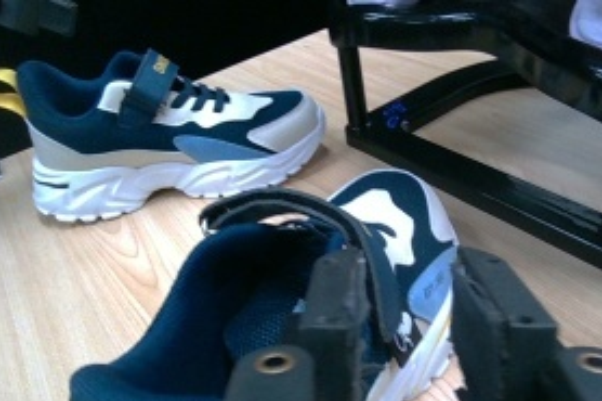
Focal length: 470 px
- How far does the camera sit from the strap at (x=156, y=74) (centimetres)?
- Approx. 30.4cm
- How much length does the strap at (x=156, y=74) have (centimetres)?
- Approx. 5.0cm
